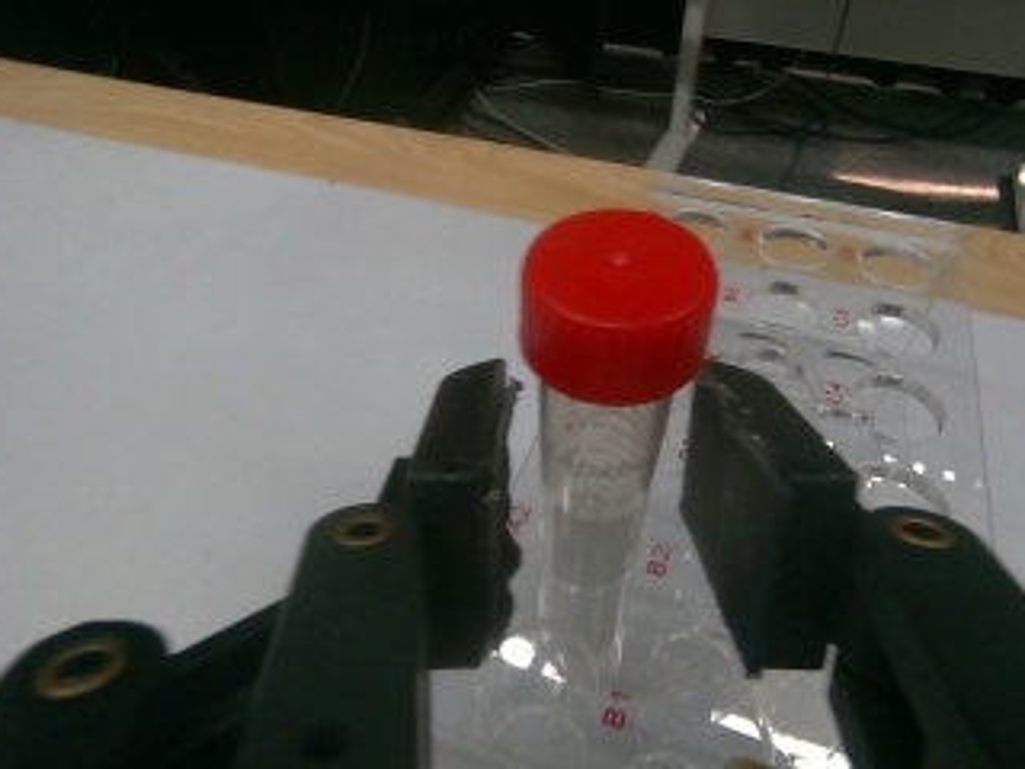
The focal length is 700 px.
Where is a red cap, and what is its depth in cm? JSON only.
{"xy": [619, 267], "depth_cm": 6.0}
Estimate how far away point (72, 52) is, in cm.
126.9
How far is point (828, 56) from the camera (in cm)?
178.1
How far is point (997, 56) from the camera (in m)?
1.301
